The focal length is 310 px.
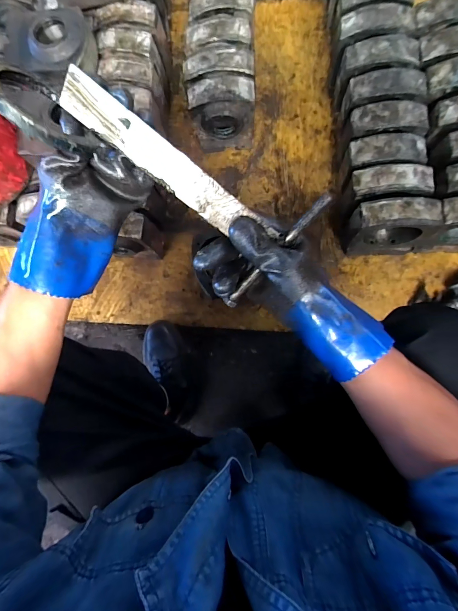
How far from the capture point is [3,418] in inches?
11.76

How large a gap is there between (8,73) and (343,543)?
1.591 ft

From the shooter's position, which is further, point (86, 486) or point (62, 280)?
point (86, 486)

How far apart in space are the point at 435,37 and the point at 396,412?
0.89 m

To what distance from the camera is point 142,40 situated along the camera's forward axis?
2.538 ft

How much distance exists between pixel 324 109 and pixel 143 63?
1.690 ft

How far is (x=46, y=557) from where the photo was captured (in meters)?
0.25

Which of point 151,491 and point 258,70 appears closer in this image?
point 151,491

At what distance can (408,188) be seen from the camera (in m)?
0.67

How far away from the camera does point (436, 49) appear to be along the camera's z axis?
2.329 ft

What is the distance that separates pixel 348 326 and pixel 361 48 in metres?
0.77

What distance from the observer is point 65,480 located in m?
0.39

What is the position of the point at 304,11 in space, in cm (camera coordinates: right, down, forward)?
(23.4, -90.6, 95.2)

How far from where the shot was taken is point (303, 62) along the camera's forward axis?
36.56 inches

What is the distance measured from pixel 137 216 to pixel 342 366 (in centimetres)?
58.4

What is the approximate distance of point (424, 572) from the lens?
237 mm

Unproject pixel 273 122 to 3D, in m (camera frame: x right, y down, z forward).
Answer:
(0.130, -0.542, 0.913)

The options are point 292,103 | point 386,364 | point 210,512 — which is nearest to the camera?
point 210,512

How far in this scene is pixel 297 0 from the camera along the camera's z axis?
96.5cm

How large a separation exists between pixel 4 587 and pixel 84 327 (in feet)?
2.45

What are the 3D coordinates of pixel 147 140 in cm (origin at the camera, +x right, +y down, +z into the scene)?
(-7.4, -14.9, 27.9)

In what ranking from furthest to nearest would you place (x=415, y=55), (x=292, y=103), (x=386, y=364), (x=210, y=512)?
(x=292, y=103) > (x=415, y=55) > (x=386, y=364) > (x=210, y=512)

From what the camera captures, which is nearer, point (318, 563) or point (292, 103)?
point (318, 563)
